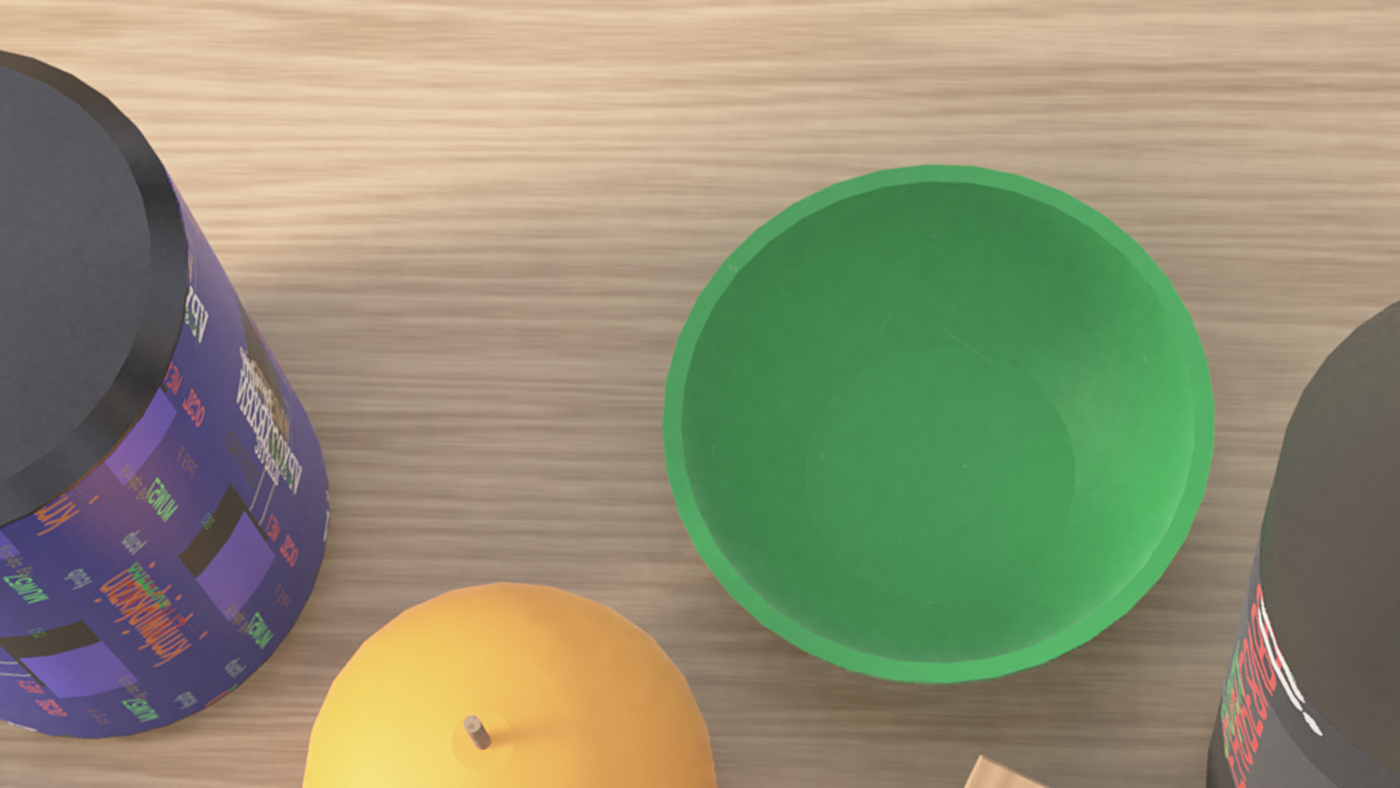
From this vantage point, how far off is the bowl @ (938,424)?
53.8 cm

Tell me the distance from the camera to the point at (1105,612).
49.7 cm

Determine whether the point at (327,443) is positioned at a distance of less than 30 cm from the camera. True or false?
False

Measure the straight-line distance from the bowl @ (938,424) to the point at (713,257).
5.0 cm

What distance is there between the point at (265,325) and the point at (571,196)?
5.6 cm

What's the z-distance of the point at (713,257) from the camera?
55.6 cm

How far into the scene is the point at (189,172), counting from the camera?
57.0 cm

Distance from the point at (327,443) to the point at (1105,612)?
13.7 cm

